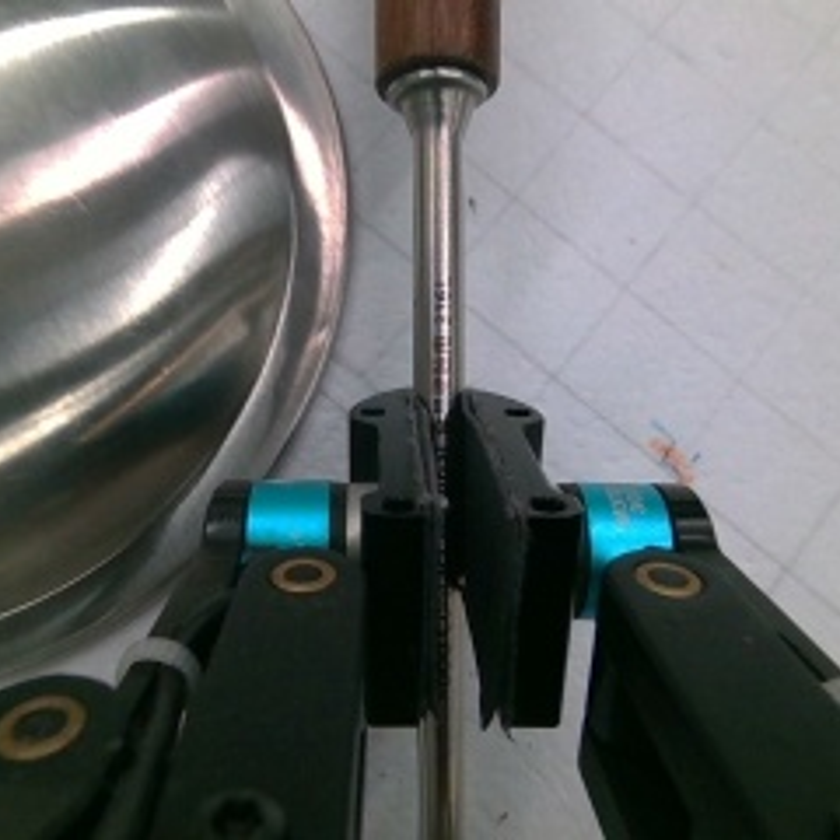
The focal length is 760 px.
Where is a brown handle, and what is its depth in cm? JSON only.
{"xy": [418, 36], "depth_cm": 9.0}
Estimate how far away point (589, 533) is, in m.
0.076
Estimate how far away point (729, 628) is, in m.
0.062
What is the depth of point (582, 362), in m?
0.125
